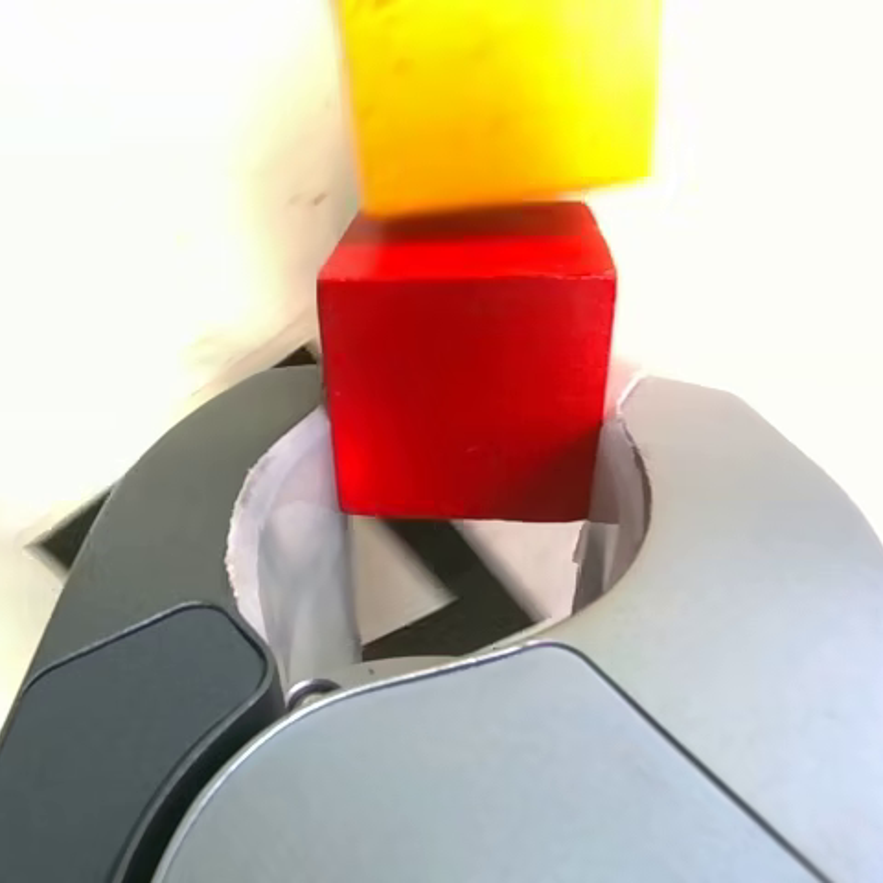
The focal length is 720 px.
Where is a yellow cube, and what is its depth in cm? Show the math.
Position in the image: (493, 102)
Edge pixels: (350, 109), (655, 109)
Size in pixels = 655 − 350 = 305 px
Physical size ≈ 3.9 cm
Depth = focal length × physical size ÷ size in pixels = 720 × 3.9 ÷ 305 = 9.2 cm
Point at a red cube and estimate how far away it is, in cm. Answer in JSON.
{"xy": [466, 378], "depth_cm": 9.5}
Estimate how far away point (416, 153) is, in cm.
9.6
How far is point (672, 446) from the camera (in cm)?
8.6
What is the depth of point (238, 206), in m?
0.146
